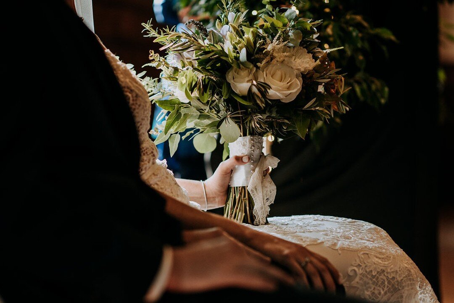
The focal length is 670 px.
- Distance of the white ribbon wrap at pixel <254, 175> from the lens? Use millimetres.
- The distance from the camera to the white ribbon wrap at pixel <254, 175> is 1140 mm.
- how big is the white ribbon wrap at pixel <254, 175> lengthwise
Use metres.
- End to end, the white ribbon wrap at pixel <254, 175> spans about 0.15 m.
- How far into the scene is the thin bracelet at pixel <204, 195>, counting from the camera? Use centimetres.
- The thin bracelet at pixel <204, 195> lies at roughly 123 cm from the camera.
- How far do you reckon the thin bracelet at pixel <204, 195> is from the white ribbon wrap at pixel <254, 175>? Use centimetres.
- Taking depth into account, the thin bracelet at pixel <204, 195> and the white ribbon wrap at pixel <254, 175> are 13 cm apart.
